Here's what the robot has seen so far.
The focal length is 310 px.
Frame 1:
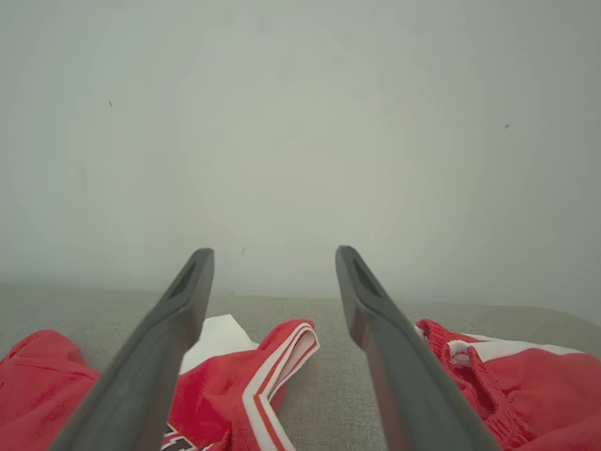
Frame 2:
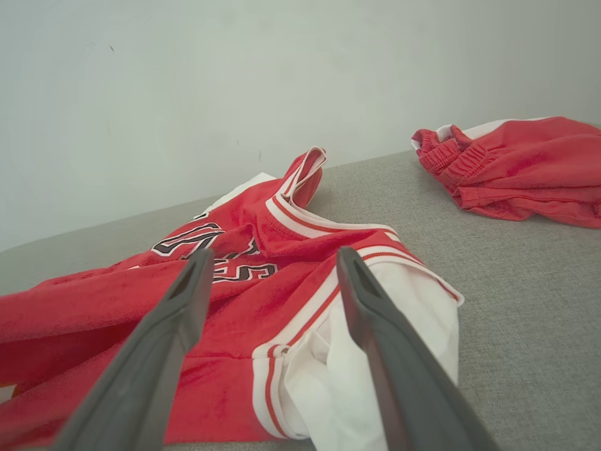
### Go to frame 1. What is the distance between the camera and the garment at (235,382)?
That's 20.2 cm.

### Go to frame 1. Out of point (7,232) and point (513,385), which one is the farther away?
Point (7,232) lies farther out.

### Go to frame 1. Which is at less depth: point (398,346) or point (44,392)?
Point (398,346), by the look of it.

